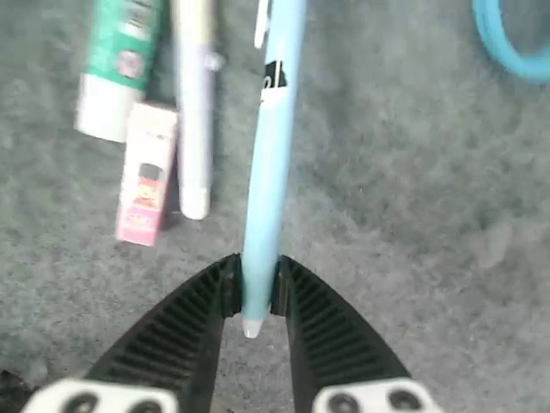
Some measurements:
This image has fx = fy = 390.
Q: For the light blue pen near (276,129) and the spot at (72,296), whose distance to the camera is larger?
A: spot at (72,296)
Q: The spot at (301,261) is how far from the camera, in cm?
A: 18.8
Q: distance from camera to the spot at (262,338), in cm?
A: 19.9
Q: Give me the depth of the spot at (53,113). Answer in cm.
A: 16.2
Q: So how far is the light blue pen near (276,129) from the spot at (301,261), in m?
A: 0.086
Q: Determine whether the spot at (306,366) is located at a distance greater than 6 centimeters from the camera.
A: Yes
